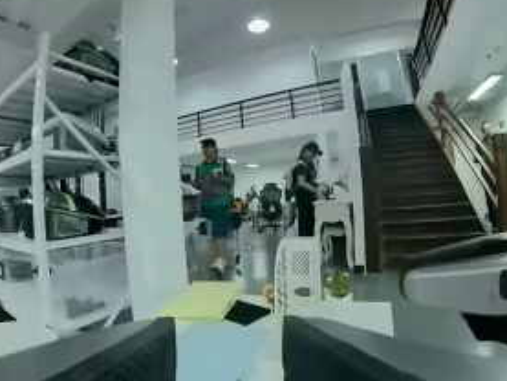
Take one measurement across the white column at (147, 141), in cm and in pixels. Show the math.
Physical size ~ 30.4 cm
Endpoints: (119, 143), (176, 140)
Apparent size = sqrt((176 - 119)**2 + (143 - 140)**2) = 57 px
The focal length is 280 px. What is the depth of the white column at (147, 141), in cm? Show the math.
Depth = focal length * physical size / apparent size = 280 * 30.4 / 57 = 149.3 cm
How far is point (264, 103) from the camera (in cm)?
726.1
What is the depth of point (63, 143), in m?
1.303
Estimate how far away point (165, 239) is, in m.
1.401
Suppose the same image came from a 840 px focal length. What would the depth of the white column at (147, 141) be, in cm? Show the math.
Depth = focal length * physical size / apparent size = 840 * 30.4 / 57 = 448.0 cm
